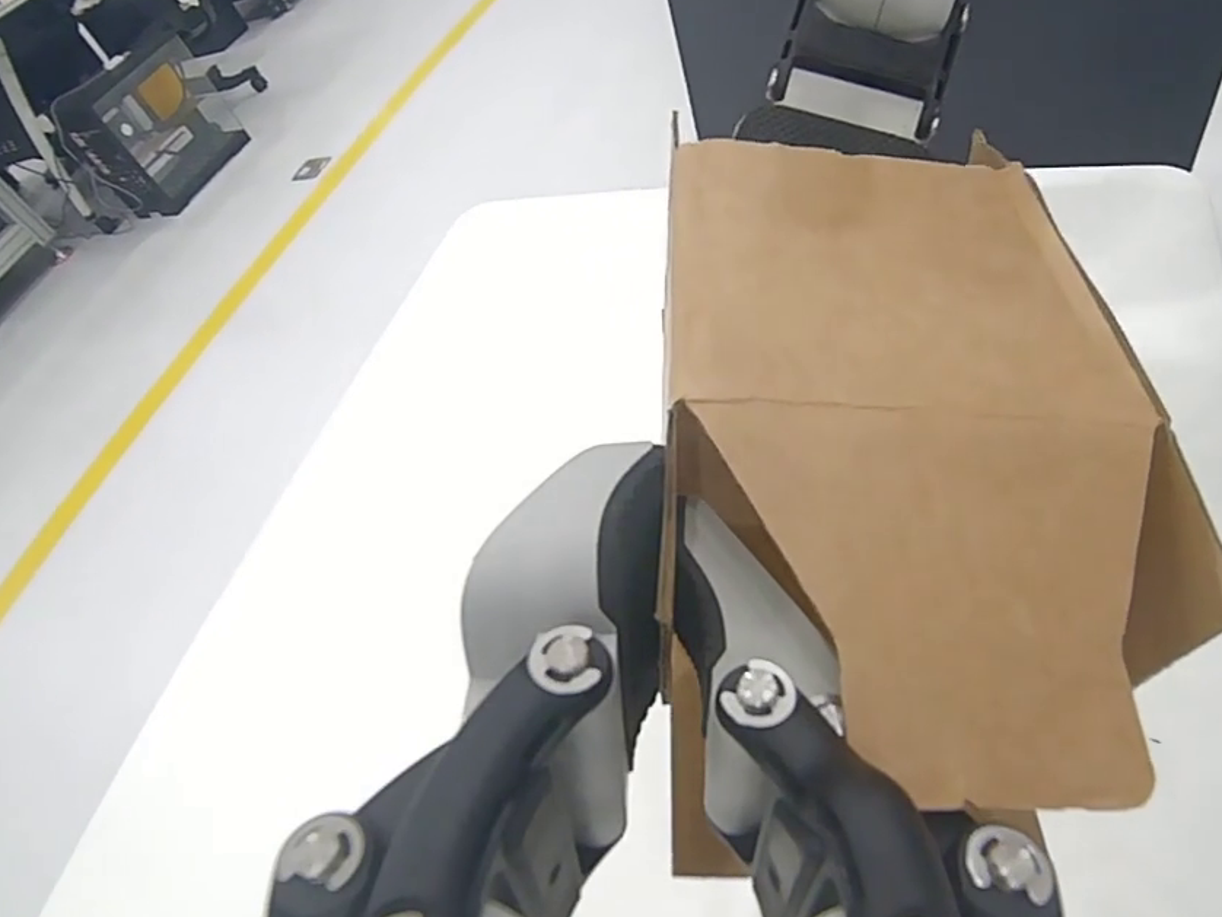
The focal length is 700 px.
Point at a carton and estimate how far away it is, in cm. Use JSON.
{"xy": [904, 438], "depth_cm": 11.3}
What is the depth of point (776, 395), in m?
0.115
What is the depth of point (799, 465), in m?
0.111
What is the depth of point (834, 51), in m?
0.206
